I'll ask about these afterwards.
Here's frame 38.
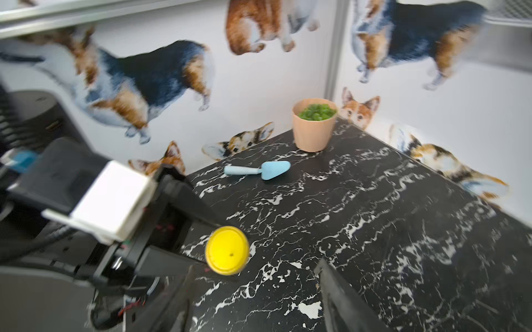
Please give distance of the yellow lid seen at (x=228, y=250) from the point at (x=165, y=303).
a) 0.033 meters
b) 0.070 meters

b)

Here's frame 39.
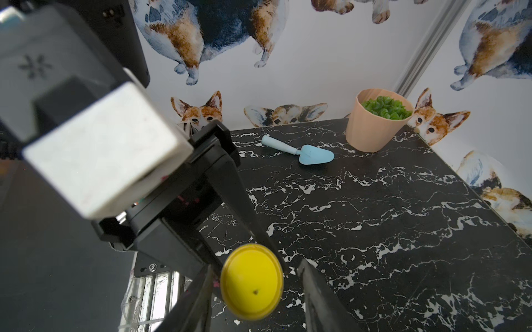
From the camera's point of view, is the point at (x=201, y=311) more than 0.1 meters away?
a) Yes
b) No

b)

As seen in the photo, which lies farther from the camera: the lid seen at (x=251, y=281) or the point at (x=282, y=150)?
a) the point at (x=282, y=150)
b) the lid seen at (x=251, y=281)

a)

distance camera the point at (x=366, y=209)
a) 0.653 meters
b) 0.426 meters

b)

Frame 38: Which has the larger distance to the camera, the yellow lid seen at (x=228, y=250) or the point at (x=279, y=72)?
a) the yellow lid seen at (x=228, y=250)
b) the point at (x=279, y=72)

b)

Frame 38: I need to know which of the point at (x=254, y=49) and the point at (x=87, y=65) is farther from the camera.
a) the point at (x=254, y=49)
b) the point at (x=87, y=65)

a)

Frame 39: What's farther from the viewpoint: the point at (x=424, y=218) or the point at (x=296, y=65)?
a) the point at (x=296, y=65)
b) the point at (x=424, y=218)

a)

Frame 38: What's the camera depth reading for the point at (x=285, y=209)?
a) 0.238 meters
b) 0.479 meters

b)

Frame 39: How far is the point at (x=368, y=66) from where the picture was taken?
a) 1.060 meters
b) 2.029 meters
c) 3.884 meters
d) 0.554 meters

d)

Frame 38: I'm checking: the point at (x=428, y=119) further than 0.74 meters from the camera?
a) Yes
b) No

b)

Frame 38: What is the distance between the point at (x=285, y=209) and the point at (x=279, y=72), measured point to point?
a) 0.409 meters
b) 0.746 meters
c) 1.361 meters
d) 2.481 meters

a)

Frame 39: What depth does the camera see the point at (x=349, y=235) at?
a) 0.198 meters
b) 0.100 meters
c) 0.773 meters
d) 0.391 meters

d)

